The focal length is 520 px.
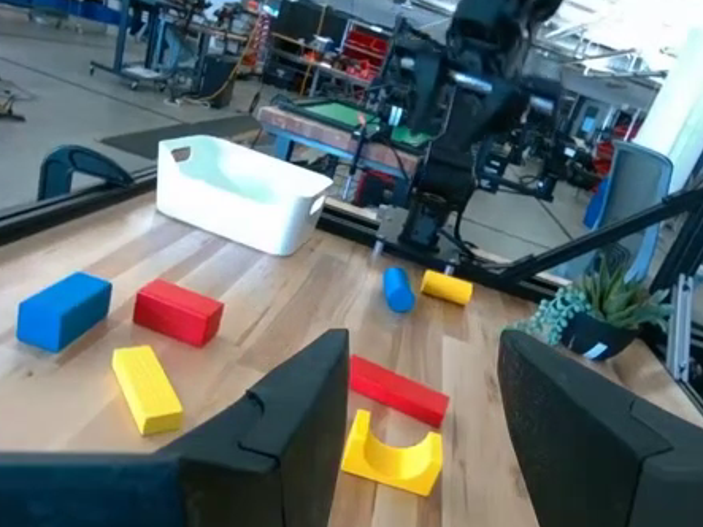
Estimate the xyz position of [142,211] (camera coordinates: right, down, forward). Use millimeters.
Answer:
(-250, -62, 633)

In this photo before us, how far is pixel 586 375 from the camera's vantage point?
0.267 feet

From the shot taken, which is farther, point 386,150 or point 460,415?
point 386,150

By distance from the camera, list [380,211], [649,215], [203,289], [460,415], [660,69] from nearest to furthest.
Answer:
1. [460,415]
2. [203,289]
3. [649,215]
4. [380,211]
5. [660,69]

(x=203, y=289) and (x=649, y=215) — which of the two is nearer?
(x=203, y=289)

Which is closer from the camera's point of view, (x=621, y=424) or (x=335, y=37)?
(x=621, y=424)

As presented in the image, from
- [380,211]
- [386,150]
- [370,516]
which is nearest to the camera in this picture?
[370,516]

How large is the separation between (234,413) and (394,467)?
0.299 metres

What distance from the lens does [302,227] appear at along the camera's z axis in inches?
24.93

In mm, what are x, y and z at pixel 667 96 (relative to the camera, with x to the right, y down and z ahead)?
(2196, -1165, 3414)

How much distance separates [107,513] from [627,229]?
784mm

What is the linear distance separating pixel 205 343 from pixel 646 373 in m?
0.544

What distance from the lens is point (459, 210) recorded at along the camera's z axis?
28.87 inches

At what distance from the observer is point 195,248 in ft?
1.916

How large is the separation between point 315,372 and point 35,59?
5.875 meters

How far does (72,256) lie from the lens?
19.17 inches

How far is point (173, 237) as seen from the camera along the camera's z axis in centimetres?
59.3

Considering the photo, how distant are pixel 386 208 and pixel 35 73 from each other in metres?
4.743

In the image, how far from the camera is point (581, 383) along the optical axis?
7.8cm

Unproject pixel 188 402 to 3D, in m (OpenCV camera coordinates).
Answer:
(-0.111, 0.095, 0.357)

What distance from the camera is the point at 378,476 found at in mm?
335

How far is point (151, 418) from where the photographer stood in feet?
1.042
